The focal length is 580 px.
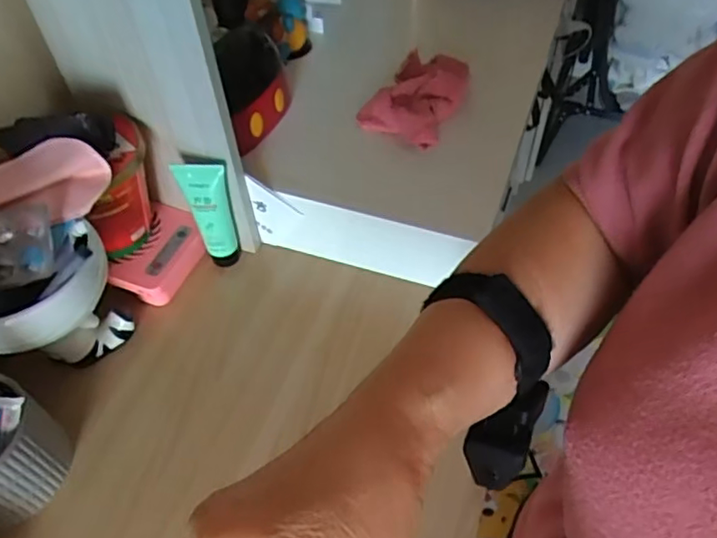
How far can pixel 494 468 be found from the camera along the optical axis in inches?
11.70

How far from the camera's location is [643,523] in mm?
216

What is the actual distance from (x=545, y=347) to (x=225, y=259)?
499 millimetres

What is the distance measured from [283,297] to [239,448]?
174mm

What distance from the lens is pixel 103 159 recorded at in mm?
547

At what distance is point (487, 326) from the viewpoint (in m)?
0.262

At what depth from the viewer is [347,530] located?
0.194 m

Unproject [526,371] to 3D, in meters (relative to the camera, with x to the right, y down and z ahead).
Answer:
(0.080, 0.049, 0.268)

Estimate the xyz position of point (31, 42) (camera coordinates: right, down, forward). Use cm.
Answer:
(-30.0, -21.0, 57.8)

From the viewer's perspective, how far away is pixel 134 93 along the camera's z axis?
588mm

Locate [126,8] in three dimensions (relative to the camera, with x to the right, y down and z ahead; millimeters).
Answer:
(-192, -218, 514)

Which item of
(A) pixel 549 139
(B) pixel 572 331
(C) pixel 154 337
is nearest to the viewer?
(B) pixel 572 331

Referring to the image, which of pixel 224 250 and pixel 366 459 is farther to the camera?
pixel 224 250

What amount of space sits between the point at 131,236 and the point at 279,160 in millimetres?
178

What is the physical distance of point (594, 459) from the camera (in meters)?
0.243

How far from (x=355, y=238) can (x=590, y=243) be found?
0.393 m

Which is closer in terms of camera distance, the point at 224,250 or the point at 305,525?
the point at 305,525

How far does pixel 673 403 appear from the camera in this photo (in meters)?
0.212

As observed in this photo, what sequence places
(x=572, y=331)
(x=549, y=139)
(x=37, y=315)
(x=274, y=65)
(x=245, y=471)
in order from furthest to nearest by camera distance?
(x=549, y=139)
(x=274, y=65)
(x=245, y=471)
(x=37, y=315)
(x=572, y=331)

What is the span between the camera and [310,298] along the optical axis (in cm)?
68.1

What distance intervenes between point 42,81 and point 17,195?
0.131 metres

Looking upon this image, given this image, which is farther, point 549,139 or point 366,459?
point 549,139

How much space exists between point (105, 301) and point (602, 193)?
1.702ft
